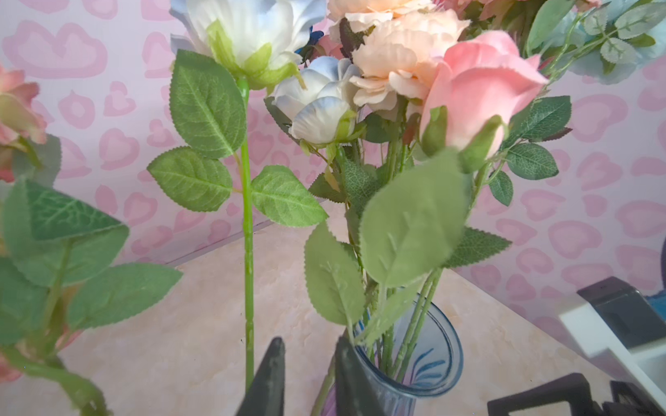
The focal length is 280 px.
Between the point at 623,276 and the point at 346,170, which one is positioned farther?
the point at 623,276

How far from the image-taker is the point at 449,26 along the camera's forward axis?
0.159 metres

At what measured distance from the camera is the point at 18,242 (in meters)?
0.081

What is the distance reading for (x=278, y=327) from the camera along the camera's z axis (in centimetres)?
48.0

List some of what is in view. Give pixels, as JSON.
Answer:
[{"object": "stem", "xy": [319, 396]}]

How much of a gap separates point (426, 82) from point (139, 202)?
1.684ft

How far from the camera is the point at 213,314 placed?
0.475m

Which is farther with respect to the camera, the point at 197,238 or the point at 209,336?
the point at 197,238

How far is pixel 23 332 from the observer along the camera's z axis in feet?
0.301

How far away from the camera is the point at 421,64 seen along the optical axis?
0.162 meters

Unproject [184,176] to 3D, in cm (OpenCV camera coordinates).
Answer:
(-8.6, -1.7, 15.0)

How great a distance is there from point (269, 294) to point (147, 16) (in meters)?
0.472

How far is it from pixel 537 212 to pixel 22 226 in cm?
70.9

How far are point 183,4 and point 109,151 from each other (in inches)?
15.54

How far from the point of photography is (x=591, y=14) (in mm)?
270

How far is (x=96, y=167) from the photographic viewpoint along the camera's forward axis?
1.312 ft

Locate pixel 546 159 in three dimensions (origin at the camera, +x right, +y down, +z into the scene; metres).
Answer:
(0.192, -0.042, 0.268)

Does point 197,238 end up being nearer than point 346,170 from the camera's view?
No
